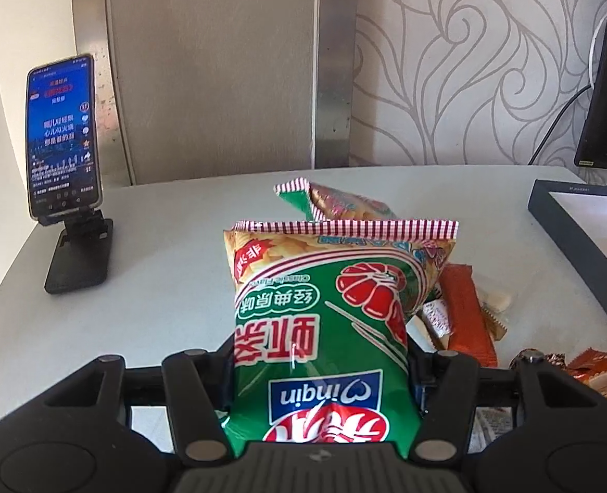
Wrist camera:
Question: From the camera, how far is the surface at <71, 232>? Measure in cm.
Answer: 37.3 cm.

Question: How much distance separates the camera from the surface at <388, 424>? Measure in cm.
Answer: 9.7 cm.

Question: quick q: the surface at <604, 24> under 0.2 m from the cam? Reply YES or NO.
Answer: NO.

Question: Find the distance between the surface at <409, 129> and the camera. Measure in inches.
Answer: 24.4 in.

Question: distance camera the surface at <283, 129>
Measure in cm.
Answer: 54.7 cm.

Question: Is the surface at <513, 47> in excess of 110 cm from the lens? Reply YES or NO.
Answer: NO.

